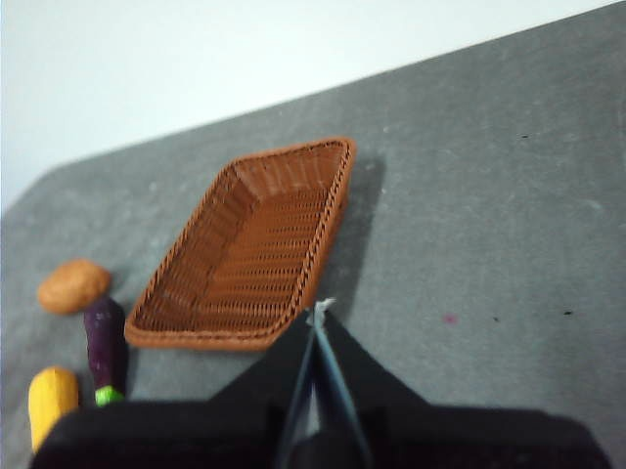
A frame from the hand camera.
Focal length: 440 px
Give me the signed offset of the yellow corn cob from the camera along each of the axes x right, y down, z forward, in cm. (-26.7, 16.7, 43.9)
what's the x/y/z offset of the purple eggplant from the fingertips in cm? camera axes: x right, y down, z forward (-22.9, 9.3, 34.0)
